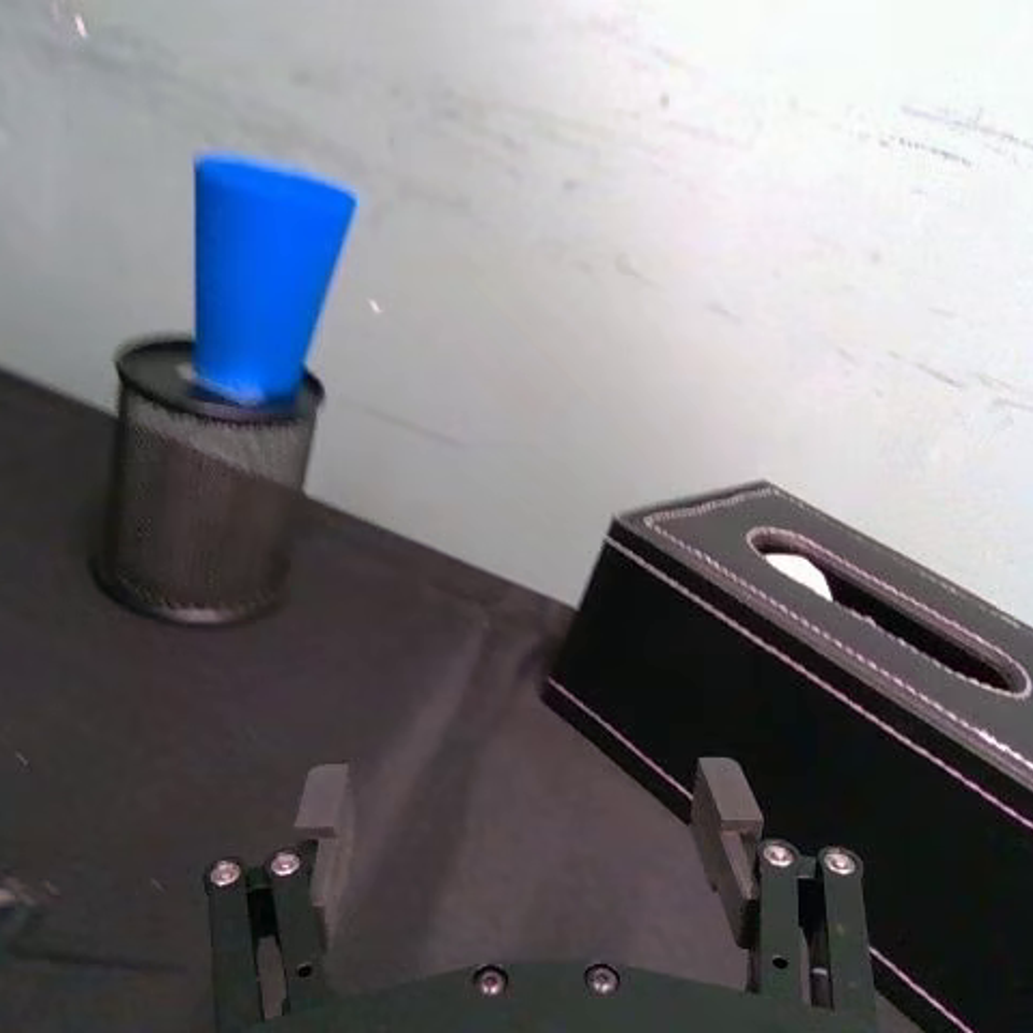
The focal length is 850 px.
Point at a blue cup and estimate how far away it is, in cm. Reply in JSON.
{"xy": [270, 224], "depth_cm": 30.8}
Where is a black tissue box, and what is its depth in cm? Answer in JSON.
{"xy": [904, 726], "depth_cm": 26.2}
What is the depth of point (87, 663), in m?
0.32
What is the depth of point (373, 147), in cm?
65.9
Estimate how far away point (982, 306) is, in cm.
54.9
